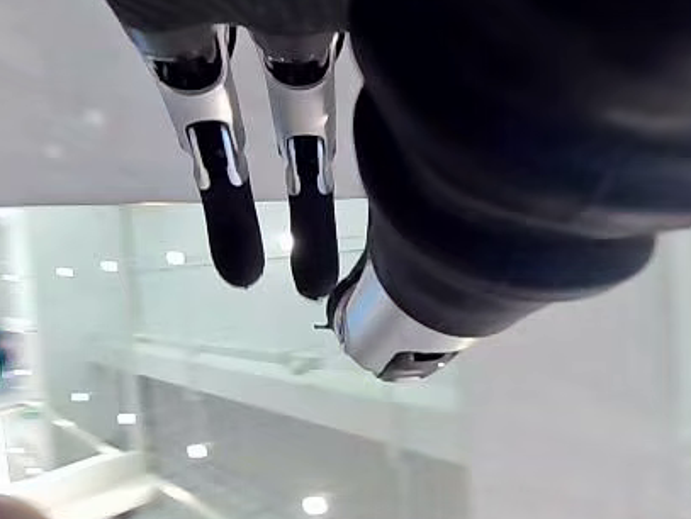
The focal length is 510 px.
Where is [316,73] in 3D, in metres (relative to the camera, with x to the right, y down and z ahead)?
(-0.008, -0.051, 0.141)

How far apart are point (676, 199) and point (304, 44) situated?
0.09 meters

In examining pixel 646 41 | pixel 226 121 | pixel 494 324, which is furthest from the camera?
pixel 226 121

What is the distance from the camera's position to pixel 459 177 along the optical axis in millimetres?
59

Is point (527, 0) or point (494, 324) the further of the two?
point (494, 324)

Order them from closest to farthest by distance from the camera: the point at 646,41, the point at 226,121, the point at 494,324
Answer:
the point at 646,41 → the point at 494,324 → the point at 226,121

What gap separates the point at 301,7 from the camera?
0.08 meters

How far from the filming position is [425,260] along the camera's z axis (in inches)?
2.90

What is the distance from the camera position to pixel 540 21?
0.04m

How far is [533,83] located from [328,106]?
113 millimetres

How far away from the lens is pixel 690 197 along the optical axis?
5.8 cm

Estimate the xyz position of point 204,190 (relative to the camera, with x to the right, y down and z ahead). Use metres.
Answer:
(-0.040, -0.020, 0.148)

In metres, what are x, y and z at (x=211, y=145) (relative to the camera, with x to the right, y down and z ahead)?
(-0.036, -0.031, 0.141)

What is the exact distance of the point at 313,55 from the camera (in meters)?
0.13

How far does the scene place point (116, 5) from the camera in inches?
3.41

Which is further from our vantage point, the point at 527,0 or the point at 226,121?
the point at 226,121

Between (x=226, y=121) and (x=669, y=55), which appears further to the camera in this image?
(x=226, y=121)

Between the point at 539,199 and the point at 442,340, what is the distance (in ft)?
0.17

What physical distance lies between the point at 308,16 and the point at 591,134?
1.98 inches

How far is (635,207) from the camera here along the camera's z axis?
0.194 ft

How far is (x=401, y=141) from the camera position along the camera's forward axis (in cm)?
6.3

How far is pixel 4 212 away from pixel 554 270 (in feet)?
1.35

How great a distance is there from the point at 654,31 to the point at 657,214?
2.6 centimetres
